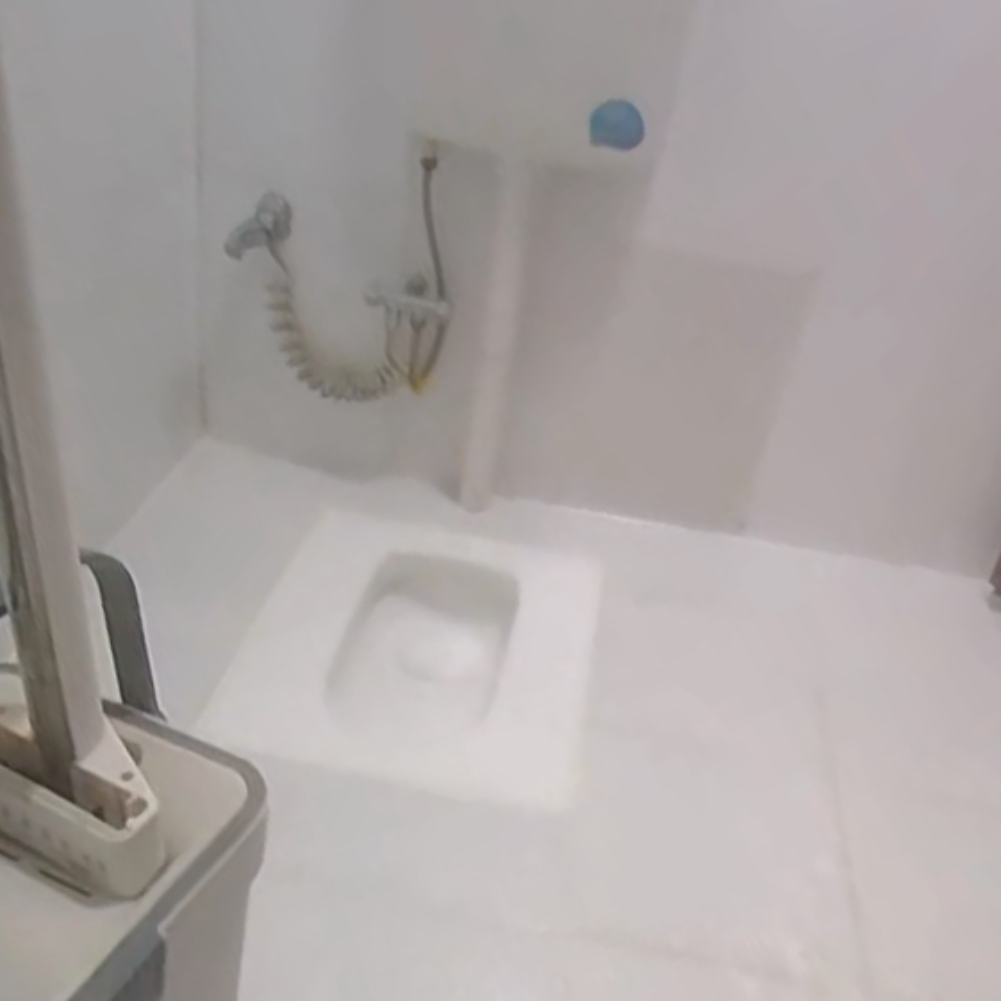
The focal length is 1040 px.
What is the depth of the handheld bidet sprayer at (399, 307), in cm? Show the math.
Edge pixels: (422, 149), (422, 391)
Actual span ≈ 33.5 cm
Span in the image = 391 − 149 = 242 px
Depth = focal length × actual span / span in the image = 1040 × 33.5 / 242 = 144.0 cm
